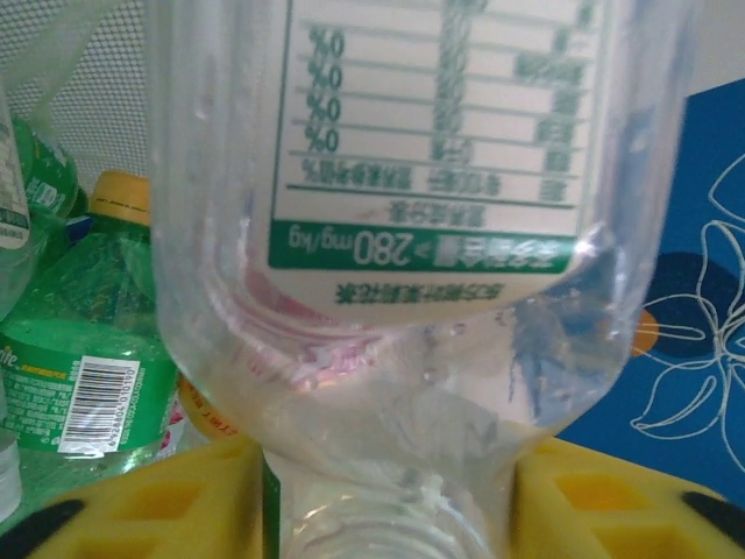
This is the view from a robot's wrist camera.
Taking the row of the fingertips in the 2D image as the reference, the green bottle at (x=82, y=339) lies above it.
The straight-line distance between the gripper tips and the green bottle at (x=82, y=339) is 11.0 cm.
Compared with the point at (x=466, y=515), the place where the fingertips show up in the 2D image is higher.
